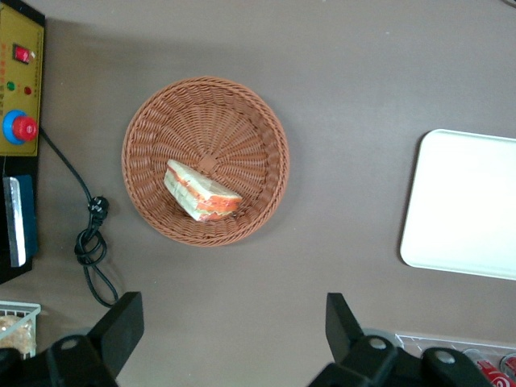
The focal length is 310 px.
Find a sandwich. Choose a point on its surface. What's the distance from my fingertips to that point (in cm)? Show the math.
Where the fingertips would meet: pixel (237, 297), depth ≈ 16.3 cm
Sandwich: pixel (201, 191), depth ≈ 48.3 cm
Forward = object depth - fingertip depth = 48.3 - 16.3 = 32.0 cm
Right of the fingertips ≈ -7.8 cm
Down from the fingertips ≈ -6.2 cm
Distance = √(forward² + right² + down²) = √(32.0² + (-7.8)² + (-6.2)²) = 33.5 cm
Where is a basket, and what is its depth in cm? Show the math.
Position in the image: (241, 121)
Edges: (205, 76), (205, 246)
Size in the image = 246 - 76 = 170 px
Real size ≈ 29.0 cm
Depth = focal length × real size / size in the image = 310 × 29.0 / 170 = 52.9 cm
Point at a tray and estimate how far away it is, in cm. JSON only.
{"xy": [467, 201], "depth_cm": 58.4}
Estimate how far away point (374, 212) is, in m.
0.595
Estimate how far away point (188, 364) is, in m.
0.642
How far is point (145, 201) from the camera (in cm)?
56.1
